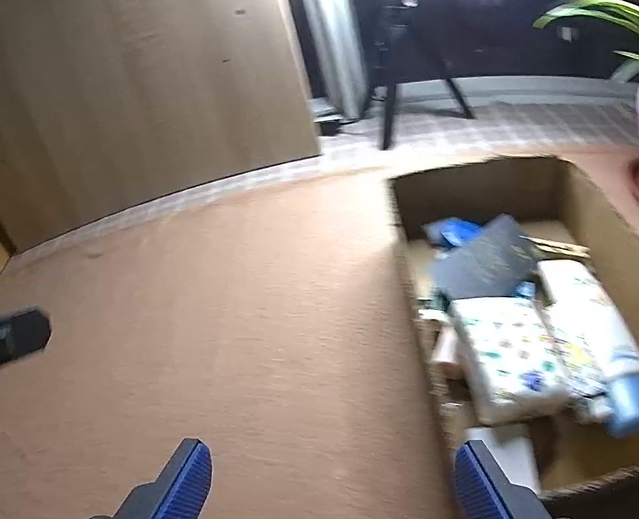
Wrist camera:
Question: Tell me which of the white patterned pack near (501,356) and the surface at (602,141) sits nearer to the lens. Answer in a sentence.
Answer: The white patterned pack near (501,356) is nearer.

Question: How far is the brown cloth near (262,342) from where the picture was taken (metres)? Tell me briefly.
Answer: Maybe 0.321m.

Question: Estimate depth: the dark card near (488,262). (in metres) Tell me briefly.
Answer: Approximately 0.287m.

Question: depth of the surface at (230,164)
(in metres) Answer in a sentence.
Answer: It's 0.534m away.

Question: Answer this for the image: the surface at (441,200) closer to the camera than the blue cap near (634,404)? Return a boolean.
Answer: False

Question: Please compute the straight-line distance between the dark card near (488,262) and the blue cap near (634,404). (in metres) Answer in a sentence.
Answer: It comes to 0.148m.

Question: Camera-wise, the surface at (19,192) or the surface at (292,63), which is closer? Answer in a sentence.
Answer: The surface at (292,63) is closer to the camera.

